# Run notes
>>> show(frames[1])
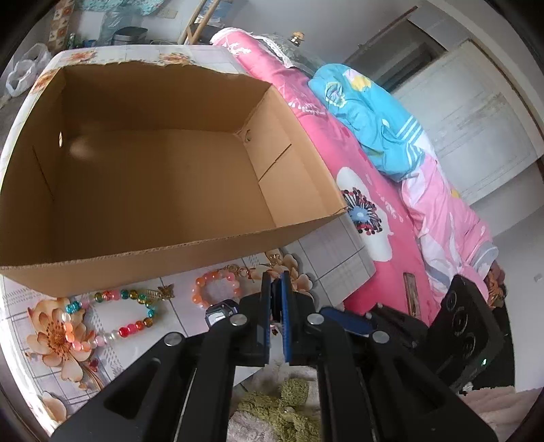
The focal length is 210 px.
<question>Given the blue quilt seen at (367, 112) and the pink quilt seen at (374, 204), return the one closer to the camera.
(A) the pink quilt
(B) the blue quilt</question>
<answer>(A)</answer>
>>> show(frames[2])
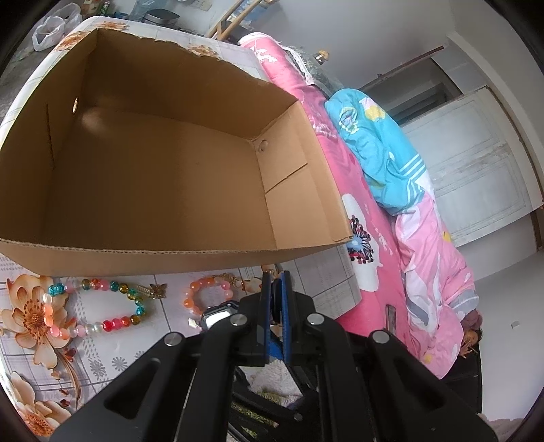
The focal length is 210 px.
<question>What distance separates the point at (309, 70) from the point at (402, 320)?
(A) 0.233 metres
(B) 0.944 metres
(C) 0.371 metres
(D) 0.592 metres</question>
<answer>(B)</answer>
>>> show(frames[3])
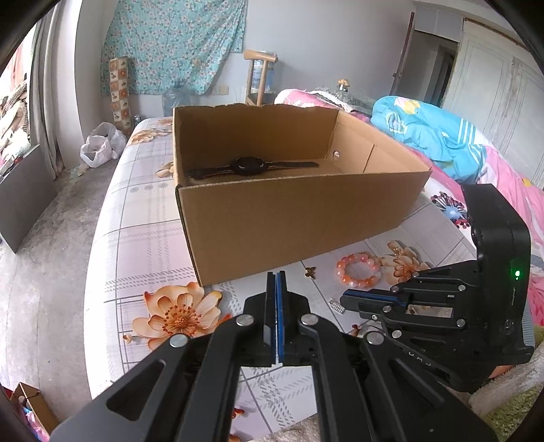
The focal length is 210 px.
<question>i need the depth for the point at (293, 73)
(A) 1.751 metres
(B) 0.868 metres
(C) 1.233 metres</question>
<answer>(A)</answer>
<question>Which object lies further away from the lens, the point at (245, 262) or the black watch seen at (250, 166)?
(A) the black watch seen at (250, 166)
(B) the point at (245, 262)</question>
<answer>(A)</answer>
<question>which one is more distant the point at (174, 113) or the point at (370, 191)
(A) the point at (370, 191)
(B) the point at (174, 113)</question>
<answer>(B)</answer>
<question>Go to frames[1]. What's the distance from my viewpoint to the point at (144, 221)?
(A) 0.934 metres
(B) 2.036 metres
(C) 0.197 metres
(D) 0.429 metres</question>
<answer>(C)</answer>
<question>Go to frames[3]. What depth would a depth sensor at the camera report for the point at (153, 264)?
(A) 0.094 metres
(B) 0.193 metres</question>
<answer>(B)</answer>
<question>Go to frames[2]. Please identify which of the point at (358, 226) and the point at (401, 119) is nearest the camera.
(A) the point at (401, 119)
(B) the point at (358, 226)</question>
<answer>(B)</answer>
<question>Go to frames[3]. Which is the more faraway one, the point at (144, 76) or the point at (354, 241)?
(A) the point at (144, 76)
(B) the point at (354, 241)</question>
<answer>(A)</answer>
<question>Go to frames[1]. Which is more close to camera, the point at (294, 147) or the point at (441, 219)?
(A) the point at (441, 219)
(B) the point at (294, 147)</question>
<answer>(B)</answer>
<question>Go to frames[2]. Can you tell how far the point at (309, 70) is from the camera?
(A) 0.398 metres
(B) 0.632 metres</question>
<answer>(B)</answer>
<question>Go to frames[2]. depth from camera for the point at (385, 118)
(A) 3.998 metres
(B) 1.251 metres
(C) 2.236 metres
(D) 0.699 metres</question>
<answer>(D)</answer>
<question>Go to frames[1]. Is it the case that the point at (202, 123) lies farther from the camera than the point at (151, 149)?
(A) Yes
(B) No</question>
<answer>(A)</answer>
